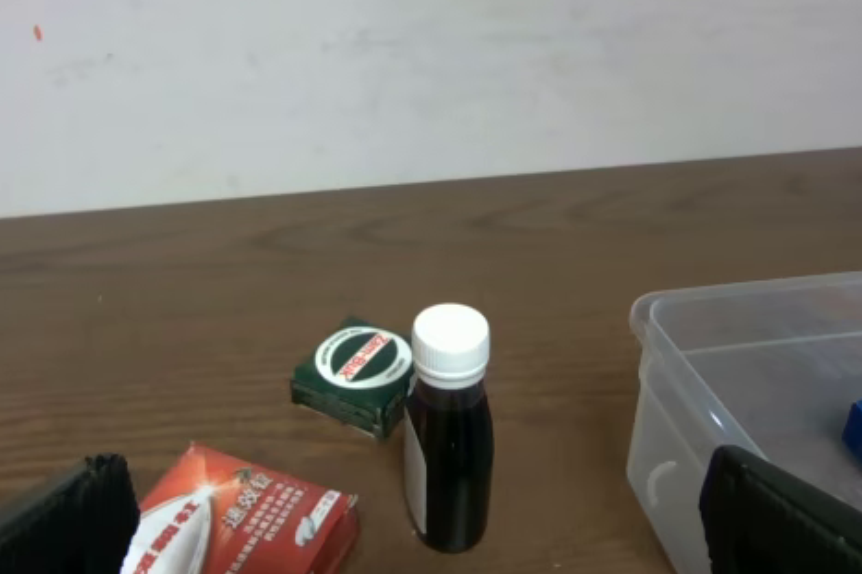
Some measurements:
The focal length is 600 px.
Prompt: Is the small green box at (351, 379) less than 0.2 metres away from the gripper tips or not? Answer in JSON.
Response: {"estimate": false}

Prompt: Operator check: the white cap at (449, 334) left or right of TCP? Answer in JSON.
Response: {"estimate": "right"}

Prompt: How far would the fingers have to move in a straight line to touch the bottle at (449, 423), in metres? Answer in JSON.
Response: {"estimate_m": 0.144}

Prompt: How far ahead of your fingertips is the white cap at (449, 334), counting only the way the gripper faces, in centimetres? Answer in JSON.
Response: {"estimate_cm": 12.1}

